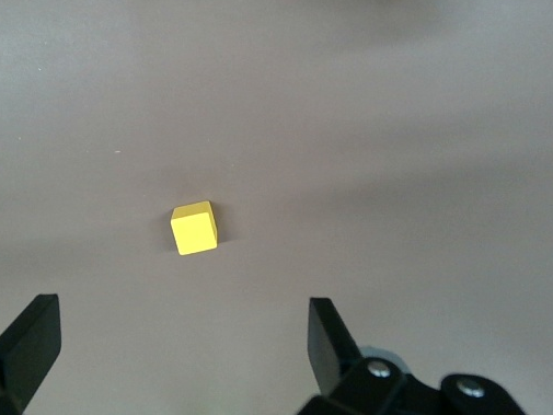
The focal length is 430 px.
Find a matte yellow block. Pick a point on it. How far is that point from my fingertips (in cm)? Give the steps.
Where the fingertips would meet: at (188, 308), depth ≈ 16.4 cm
Matte yellow block: at (193, 222), depth ≈ 52.7 cm
Forward = object depth - fingertip depth = 52.7 - 16.4 = 36.3 cm
Right of the fingertips ≈ -1.8 cm
Down from the fingertips ≈ 2.6 cm
Total distance = sqrt(forward^2 + right^2 + down^2) = sqrt(36.3^2 + (-1.8)^2 + 2.6^2) = 36.4 cm
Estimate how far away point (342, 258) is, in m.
0.591
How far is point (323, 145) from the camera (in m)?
0.559
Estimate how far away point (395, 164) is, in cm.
56.3
